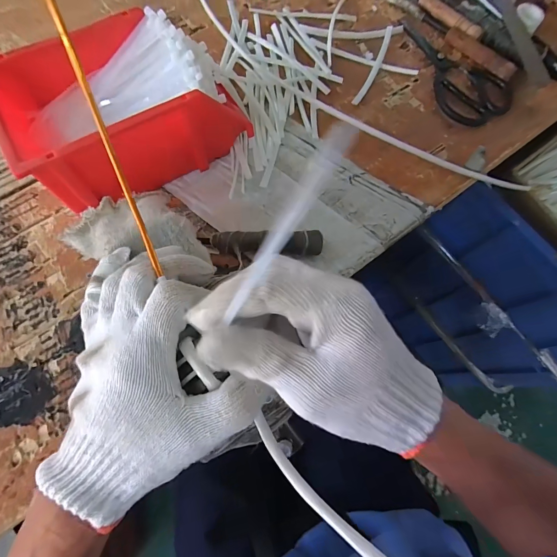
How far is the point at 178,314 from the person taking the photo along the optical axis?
0.642ft

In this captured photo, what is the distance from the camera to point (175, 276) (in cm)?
23.4

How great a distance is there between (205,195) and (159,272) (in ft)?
0.733

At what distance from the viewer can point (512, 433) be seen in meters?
1.181

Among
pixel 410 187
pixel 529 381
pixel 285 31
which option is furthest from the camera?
pixel 529 381

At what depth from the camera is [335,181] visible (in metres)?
0.447

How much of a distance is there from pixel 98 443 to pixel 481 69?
2.282ft

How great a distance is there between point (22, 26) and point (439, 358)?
1.360 metres

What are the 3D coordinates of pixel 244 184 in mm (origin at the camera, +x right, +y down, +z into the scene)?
(-45, -123, 429)

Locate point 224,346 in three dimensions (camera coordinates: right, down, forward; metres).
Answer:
(-0.028, 0.035, 0.170)

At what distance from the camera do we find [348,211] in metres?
0.434

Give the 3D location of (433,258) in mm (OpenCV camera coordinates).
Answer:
(398, -52, 839)

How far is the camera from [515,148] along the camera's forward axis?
503 mm

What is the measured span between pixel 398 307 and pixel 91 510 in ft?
3.403

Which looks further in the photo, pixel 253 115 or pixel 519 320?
pixel 519 320

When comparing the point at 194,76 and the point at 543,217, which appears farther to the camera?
the point at 543,217

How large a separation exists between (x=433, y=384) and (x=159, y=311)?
0.536ft

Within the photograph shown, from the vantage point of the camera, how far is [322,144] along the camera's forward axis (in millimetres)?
464

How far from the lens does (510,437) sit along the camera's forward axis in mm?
1189

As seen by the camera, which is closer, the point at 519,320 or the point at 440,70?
the point at 440,70

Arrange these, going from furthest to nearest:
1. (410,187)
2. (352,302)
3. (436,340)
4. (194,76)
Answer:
(436,340)
(410,187)
(194,76)
(352,302)

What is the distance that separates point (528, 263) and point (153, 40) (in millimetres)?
662

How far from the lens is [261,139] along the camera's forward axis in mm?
452
